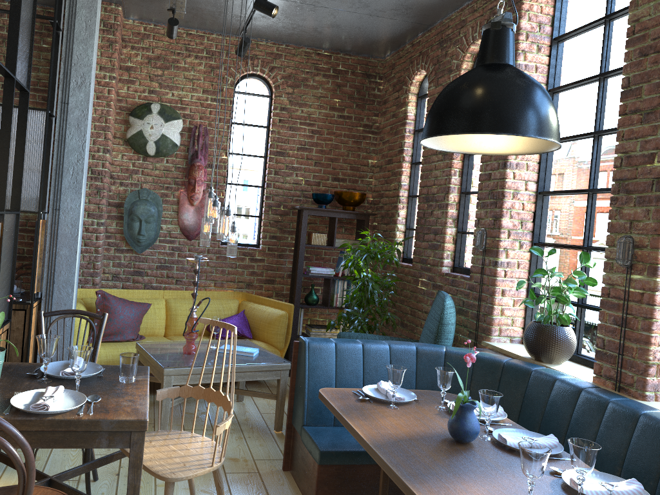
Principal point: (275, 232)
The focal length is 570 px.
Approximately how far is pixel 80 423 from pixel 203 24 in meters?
4.32

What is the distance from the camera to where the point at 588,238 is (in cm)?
338

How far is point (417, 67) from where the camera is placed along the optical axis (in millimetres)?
5202

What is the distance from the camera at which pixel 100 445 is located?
2.07 meters

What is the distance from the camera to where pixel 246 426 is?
4.12m

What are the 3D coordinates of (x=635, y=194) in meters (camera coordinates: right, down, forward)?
(1.73, -0.18, 2.74)

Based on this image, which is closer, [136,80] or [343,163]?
[136,80]

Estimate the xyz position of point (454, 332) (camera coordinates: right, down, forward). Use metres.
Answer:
(1.22, 0.68, 3.88)

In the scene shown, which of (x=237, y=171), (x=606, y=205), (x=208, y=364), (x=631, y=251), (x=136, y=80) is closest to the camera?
(x=631, y=251)

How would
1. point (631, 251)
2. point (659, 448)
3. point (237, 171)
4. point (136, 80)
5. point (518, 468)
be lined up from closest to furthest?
point (518, 468), point (659, 448), point (631, 251), point (136, 80), point (237, 171)

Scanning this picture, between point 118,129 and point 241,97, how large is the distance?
128 cm

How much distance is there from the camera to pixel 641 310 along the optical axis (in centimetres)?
264

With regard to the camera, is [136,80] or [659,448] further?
[136,80]

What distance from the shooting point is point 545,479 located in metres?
2.02

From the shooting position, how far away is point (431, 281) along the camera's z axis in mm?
4611

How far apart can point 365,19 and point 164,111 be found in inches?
79.9

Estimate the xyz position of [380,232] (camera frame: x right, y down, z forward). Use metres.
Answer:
(1.05, 0.00, 5.72)

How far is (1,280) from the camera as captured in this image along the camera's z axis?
9.59ft

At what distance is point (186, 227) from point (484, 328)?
2.96m

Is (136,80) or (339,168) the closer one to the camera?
(136,80)

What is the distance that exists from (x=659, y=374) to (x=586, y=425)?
0.40 metres

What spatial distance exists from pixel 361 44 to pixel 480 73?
12.3 feet

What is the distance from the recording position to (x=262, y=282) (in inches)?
229
